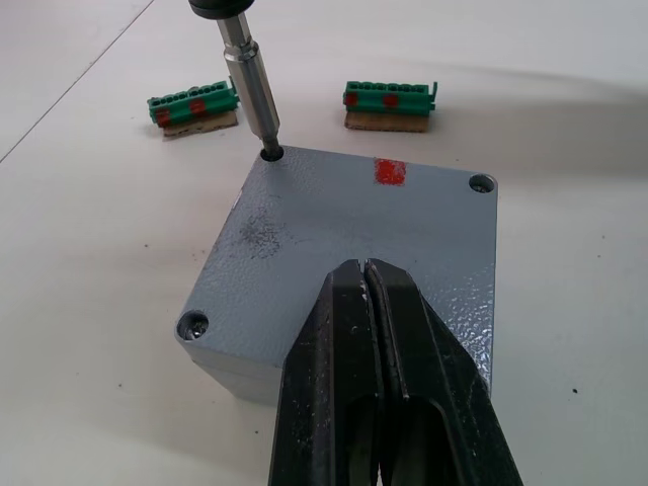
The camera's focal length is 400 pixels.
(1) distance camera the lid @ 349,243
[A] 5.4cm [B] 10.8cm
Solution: [B] 10.8cm
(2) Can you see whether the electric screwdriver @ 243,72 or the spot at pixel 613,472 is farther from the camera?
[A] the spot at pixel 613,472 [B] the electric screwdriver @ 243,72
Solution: [A] the spot at pixel 613,472
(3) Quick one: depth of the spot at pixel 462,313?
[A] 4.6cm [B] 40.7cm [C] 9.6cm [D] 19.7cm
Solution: [C] 9.6cm
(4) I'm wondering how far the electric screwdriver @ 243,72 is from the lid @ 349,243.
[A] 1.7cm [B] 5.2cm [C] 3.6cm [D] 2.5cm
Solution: [B] 5.2cm
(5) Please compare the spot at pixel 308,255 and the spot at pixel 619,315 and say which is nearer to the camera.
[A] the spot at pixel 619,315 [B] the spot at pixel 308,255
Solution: [B] the spot at pixel 308,255
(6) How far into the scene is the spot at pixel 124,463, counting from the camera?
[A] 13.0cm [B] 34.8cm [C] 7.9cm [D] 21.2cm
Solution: [A] 13.0cm
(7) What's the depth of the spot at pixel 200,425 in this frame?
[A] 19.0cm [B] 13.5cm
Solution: [B] 13.5cm
